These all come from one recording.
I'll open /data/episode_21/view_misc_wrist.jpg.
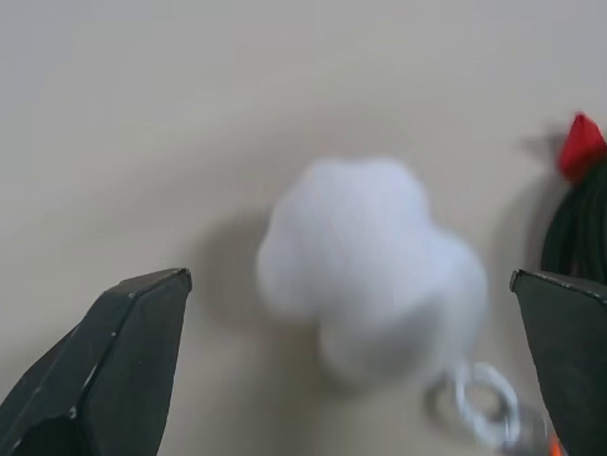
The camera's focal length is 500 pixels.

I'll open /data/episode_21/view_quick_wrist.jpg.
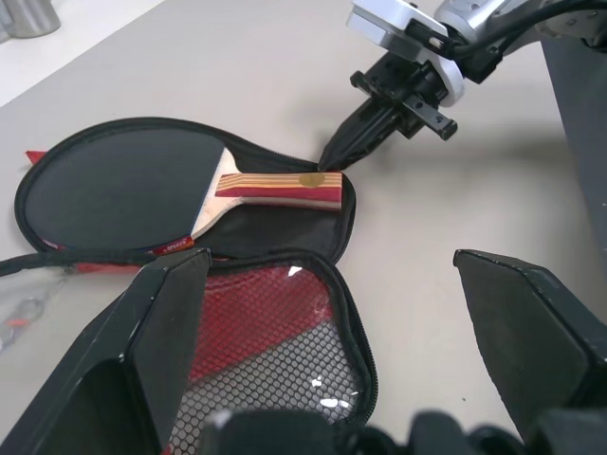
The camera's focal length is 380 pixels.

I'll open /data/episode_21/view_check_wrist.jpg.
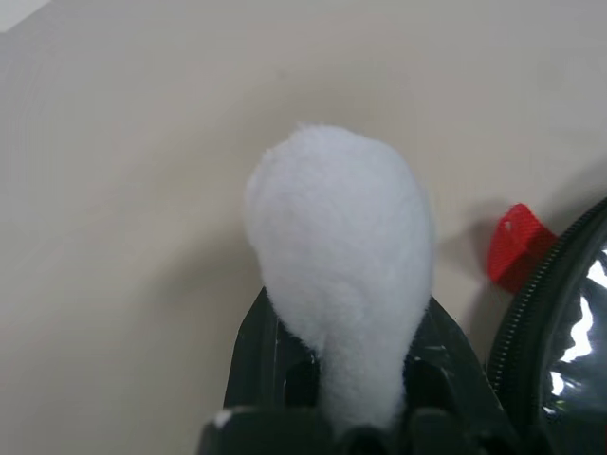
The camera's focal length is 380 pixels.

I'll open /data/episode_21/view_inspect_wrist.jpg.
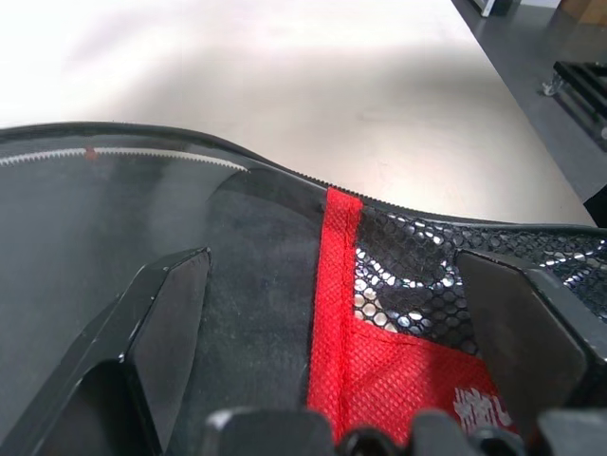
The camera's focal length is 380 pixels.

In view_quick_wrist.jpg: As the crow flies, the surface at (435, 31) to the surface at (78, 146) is 30.6 centimeters.
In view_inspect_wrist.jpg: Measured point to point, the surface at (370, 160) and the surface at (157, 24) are 18.7 centimeters apart.
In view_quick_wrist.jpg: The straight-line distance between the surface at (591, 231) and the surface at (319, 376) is 22.8 centimeters.
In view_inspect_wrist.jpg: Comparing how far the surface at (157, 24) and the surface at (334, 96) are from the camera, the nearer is the surface at (334, 96).
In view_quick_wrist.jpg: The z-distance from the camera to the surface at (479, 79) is 27.0 centimeters.
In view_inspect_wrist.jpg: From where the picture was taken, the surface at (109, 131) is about 14.3 centimeters away.
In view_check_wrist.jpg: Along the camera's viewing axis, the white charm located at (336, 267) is 5.9 centimeters out.
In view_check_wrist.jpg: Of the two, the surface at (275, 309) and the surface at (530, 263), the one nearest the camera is the surface at (275, 309).
